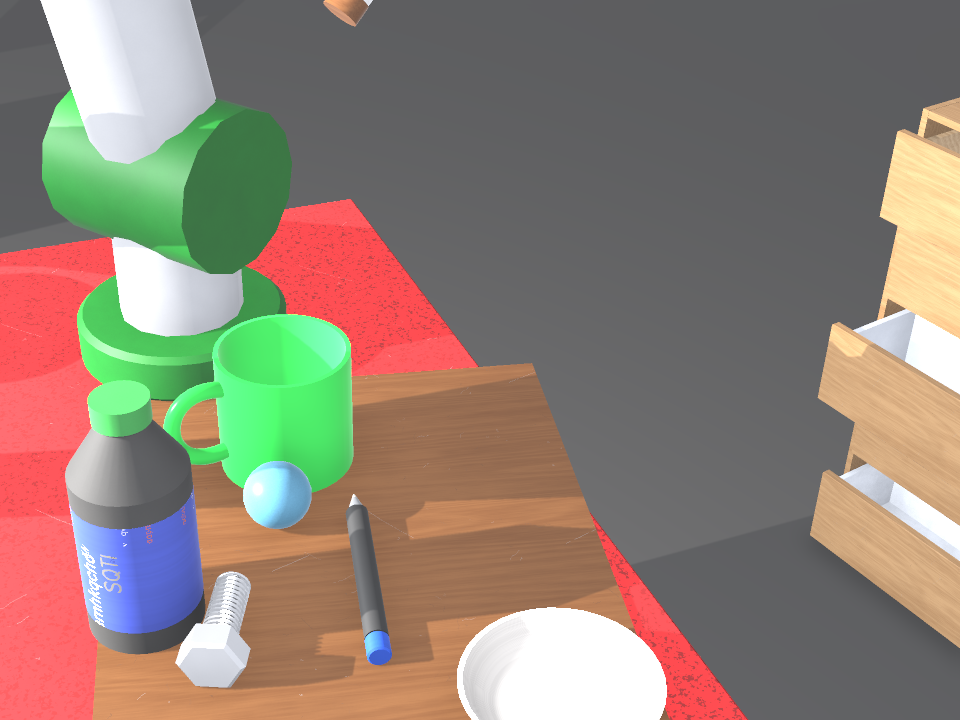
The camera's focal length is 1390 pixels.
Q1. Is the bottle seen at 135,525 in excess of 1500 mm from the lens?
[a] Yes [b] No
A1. b

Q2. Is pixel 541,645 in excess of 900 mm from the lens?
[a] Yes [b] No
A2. b

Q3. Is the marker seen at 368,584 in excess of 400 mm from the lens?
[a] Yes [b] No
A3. a

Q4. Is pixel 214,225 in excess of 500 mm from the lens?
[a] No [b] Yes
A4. b

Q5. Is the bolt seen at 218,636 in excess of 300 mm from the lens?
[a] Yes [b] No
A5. a

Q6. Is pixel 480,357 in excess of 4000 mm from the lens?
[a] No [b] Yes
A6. a

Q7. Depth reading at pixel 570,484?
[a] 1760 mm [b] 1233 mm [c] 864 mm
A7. c

